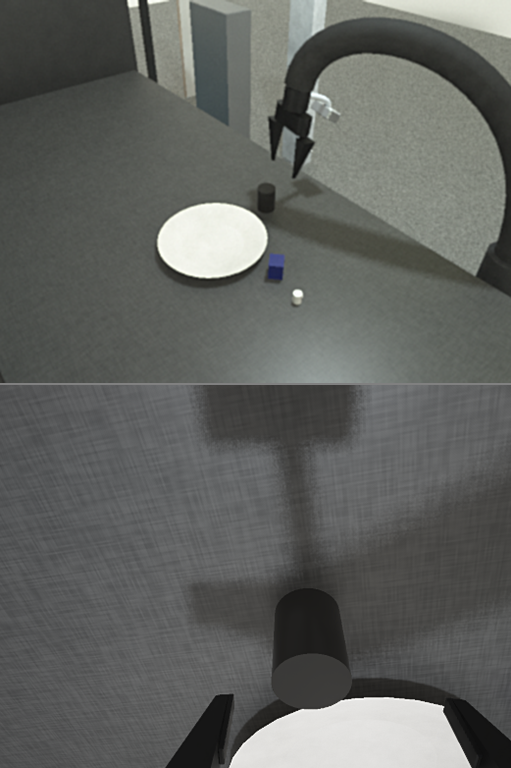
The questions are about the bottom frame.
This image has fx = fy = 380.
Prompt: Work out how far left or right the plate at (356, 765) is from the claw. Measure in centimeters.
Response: 4.4 centimeters to the right

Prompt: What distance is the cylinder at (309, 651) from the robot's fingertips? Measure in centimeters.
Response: 4.9 centimeters

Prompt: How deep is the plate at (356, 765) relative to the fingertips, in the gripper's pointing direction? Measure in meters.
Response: 0.125 meters

